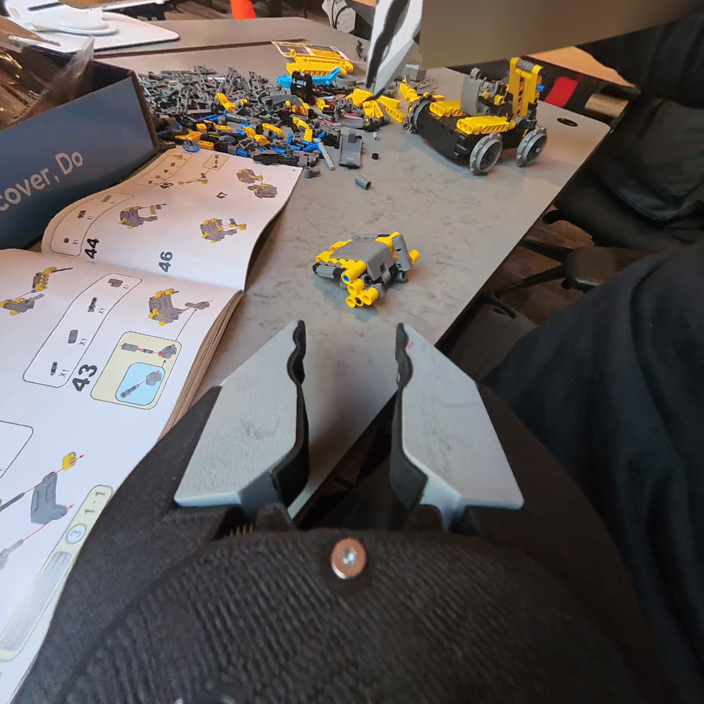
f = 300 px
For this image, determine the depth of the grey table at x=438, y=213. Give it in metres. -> 0.280 m
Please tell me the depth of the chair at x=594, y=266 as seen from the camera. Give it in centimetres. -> 33.6 cm
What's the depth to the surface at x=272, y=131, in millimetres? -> 319 mm
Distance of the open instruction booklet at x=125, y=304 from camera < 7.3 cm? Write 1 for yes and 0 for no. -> 0
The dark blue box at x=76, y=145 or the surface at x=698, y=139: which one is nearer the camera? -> the dark blue box at x=76, y=145
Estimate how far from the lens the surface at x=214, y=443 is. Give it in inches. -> 2.9 in
